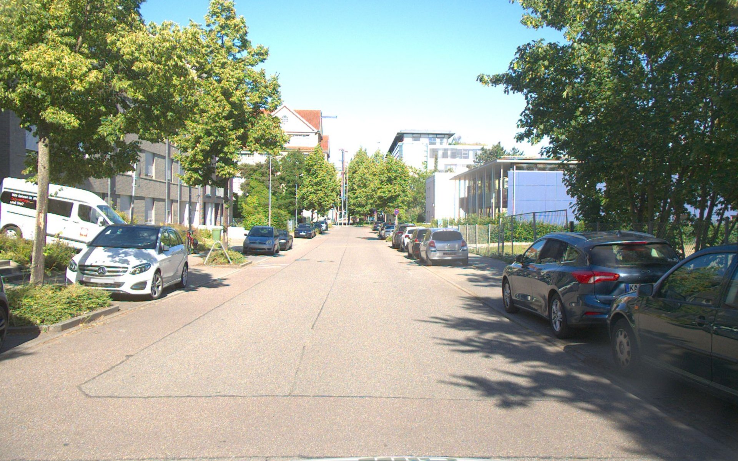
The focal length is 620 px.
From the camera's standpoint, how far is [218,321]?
34.0ft

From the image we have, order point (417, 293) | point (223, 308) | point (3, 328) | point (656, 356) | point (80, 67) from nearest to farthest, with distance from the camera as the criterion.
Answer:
point (656, 356) < point (3, 328) < point (80, 67) < point (223, 308) < point (417, 293)

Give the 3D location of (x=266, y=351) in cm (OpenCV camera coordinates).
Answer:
(-138, 151, 784)

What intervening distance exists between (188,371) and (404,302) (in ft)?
22.5

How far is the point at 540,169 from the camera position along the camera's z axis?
6029 centimetres

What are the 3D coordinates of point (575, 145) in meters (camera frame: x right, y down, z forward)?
(5.42, -2.09, 16.79)

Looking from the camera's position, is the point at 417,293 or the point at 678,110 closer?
the point at 678,110

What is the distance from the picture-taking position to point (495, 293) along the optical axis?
584 inches

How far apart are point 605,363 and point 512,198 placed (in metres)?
49.3

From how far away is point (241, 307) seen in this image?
40.4ft

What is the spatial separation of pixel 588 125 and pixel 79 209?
17987 millimetres

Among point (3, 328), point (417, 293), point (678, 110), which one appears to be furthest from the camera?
point (417, 293)

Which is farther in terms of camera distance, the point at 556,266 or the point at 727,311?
the point at 556,266

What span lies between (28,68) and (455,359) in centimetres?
710

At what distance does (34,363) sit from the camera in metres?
7.34

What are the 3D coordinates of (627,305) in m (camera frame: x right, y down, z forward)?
(2.70, 0.80, 6.65)

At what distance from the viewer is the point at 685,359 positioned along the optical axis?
5.59 meters

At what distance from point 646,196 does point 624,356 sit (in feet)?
38.2

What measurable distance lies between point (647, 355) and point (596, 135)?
10.1 m

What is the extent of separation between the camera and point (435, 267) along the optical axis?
24.0 meters

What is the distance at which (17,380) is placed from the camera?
6421mm

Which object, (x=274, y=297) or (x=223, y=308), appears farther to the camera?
(x=274, y=297)

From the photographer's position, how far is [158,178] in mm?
45648
